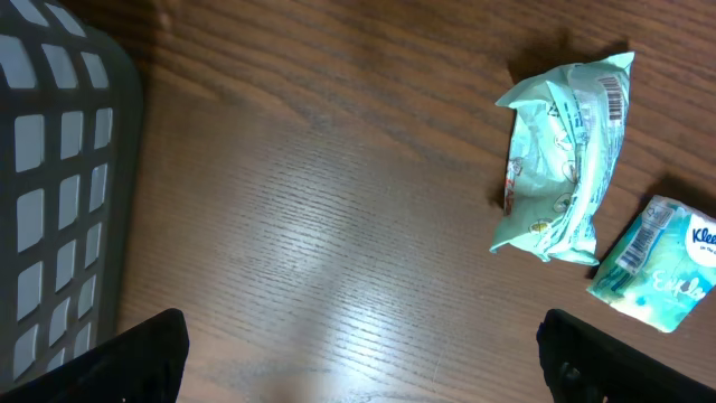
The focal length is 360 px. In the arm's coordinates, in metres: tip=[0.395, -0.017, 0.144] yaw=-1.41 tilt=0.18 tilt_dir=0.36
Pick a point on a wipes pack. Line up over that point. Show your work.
Wipes pack: at (565, 158)
Going straight down, the gripper lands at: (368, 190)
Offset right in the image ≈ 0.106 m
Offset up in the image ≈ 0.029 m
Image right, in the arm's axes = (cos(yaw), sin(yaw)) = (cos(-1.41), sin(-1.41)) = (0.160, -0.987)
Image up, in the arm's axes = (-sin(yaw), cos(yaw)) = (0.987, 0.160)
Move = offset right · image right + offset up · image up = 0.106 · (0.160, -0.987) + 0.029 · (0.987, 0.160) = (0.046, -0.100) m
Target = tip + move = (0.395, -0.017) + (0.046, -0.100) = (0.441, -0.117) m
Distance to move = √(0.046² + (-0.100)²) = 0.110 m
Lined up to begin with (within 0.02 m)? 0.110 ≥ 0.02, so no
